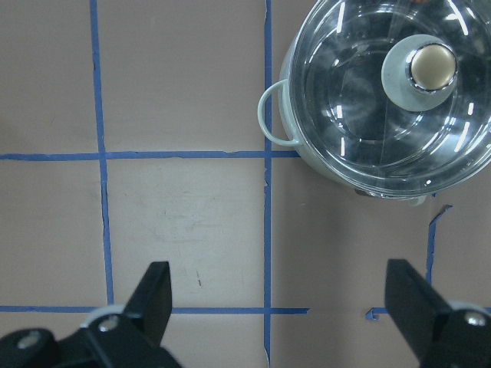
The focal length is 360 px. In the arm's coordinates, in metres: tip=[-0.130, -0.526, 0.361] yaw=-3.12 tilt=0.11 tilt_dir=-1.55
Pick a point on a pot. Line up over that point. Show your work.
Pot: pixel (408, 129)
Going straight down, the gripper lands at: (265, 184)
Error right in the image: about 0.180 m
Error up in the image: about 0.072 m
Image right, in the arm's axes = (cos(yaw), sin(yaw)) = (cos(-3.12), sin(-3.12)) = (-1.000, -0.022)
Image up, in the arm's axes = (-sin(yaw), cos(yaw)) = (0.022, -1.000)
Move = error right * image right + error up * image up = 0.180 * (-1.000, -0.022) + 0.072 * (0.022, -1.000) = (-0.178, -0.076) m
Target = tip + move = (-0.130, -0.526) + (-0.178, -0.076) = (-0.308, -0.602) m
Distance to move = sqrt((-0.178)^2 + (-0.076)^2) = 0.194 m
Lined up to begin with (within 0.02 m)? 0.194 >= 0.02, so no
